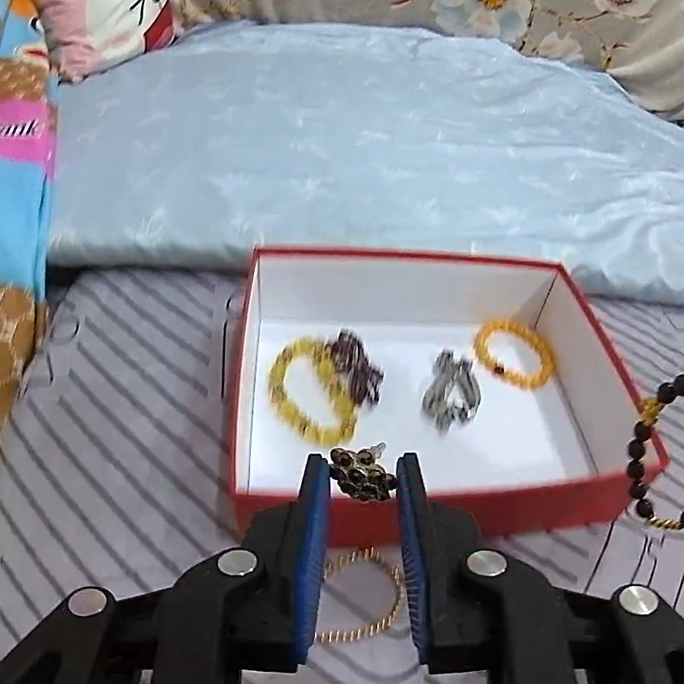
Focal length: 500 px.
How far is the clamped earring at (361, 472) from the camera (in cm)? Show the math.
Physical size ≈ 1.4 cm
Opposite edges: (360, 449), (363, 502)
Size in the image = sqrt((363 - 360)^2 + (502 - 449)^2) = 53 px
Distance from the camera = focal length * physical size / size in the image = 500 * 1.4 / 53 = 13.2 cm
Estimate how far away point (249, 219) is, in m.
0.393
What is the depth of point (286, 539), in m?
0.088
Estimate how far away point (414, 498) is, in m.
0.101
